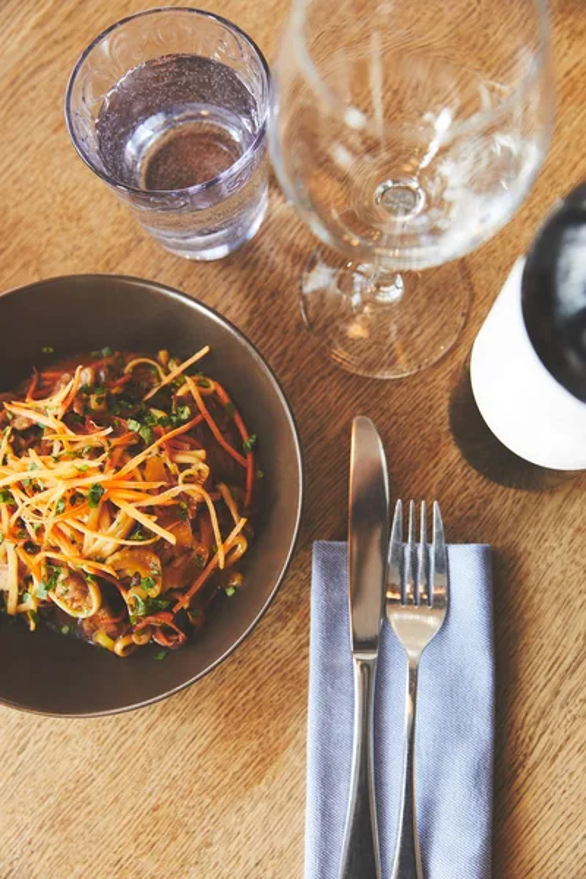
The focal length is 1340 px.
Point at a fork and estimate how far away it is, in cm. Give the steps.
Position in the image: (415, 636)
Edges: (406, 876), (424, 501)
Size in pixels = √((424 − 406)² + (876 − 501)²) = 375 px
Real size ≈ 15.8 cm
Distance = focal length × real size ÷ size in pixels = 1340 × 15.8 ÷ 375 = 56.5 cm
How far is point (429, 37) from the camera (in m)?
0.540
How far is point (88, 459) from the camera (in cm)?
54.5
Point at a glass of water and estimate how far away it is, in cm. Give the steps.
Position in the image: (177, 125)
Edges: (136, 16), (224, 254)
Size in pixels = √((224 − 136)² + (254 − 16)²) = 254 px
Real size ≈ 11.2 cm
Distance = focal length × real size ÷ size in pixels = 1340 × 11.2 ÷ 254 = 59.1 cm
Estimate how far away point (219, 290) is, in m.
0.609
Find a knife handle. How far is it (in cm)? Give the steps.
Position in the image: (361, 780)
Edges: (361, 876), (364, 657)
Size in pixels = √((364 − 361)² + (876 − 657)²) = 219 px
Real size ≈ 9.0 cm
Distance = focal length × real size ÷ size in pixels = 1340 × 9.0 ÷ 219 = 55.1 cm
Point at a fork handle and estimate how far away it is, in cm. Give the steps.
Position in the image: (409, 788)
Edges: (406, 876), (412, 662)
Size in pixels = √((412 − 406)² + (876 − 662)²) = 214 px
Real size ≈ 8.7 cm
Distance = focal length × real size ÷ size in pixels = 1340 × 8.7 ÷ 214 = 54.5 cm
